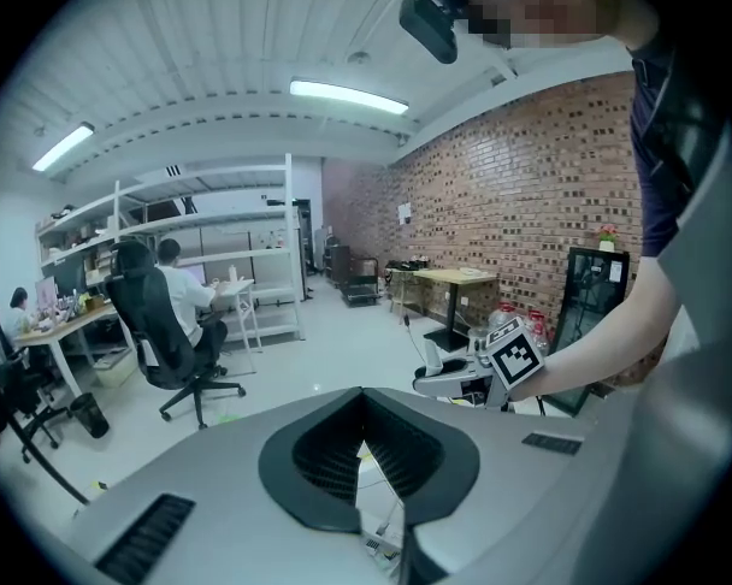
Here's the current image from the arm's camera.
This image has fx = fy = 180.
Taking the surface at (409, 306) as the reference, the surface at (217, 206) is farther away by 2.5 feet.
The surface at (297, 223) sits 10.1 feet from the camera.
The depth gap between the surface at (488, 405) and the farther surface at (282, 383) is 3.6 feet.
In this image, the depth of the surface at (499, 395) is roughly 0.7 feet.
